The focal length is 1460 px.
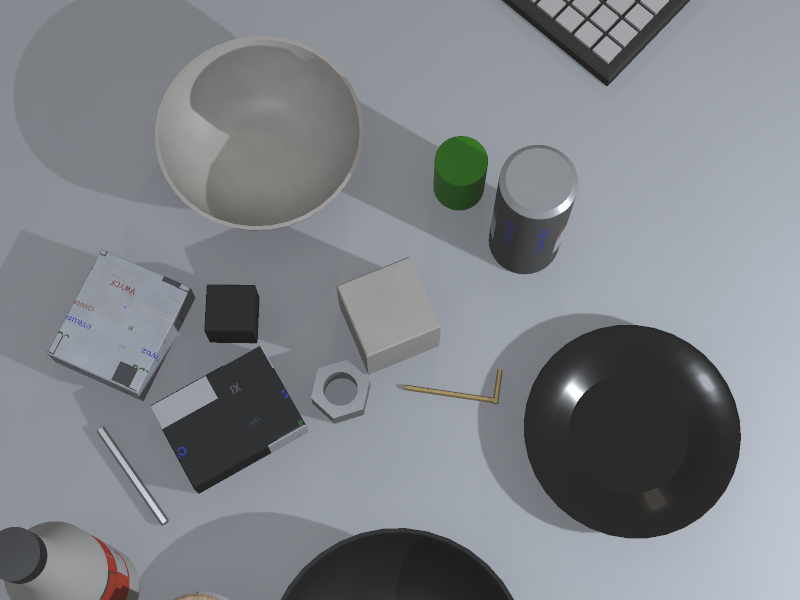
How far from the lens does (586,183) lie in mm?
1113

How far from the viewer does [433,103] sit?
1.132m

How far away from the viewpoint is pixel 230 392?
1.041 meters

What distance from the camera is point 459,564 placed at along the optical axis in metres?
1.005

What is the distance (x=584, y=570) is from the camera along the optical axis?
1.033 metres

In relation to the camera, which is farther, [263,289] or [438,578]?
[263,289]

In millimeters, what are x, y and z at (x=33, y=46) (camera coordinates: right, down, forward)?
(-288, -199, 1146)

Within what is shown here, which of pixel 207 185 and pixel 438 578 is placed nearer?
pixel 438 578

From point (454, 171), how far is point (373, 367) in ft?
0.505

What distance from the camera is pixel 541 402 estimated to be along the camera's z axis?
1.050 m

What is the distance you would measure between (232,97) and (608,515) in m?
0.423

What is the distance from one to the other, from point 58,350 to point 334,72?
28.8 centimetres

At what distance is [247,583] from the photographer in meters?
1.031

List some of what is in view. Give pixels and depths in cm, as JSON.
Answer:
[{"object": "block", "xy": [389, 315], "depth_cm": 102.6}, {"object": "box", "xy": [122, 325], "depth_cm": 105.4}]

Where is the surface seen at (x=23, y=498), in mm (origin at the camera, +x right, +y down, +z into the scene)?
(-271, 143, 1048)

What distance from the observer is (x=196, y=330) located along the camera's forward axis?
1082 mm

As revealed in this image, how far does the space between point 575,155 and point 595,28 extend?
0.101 m
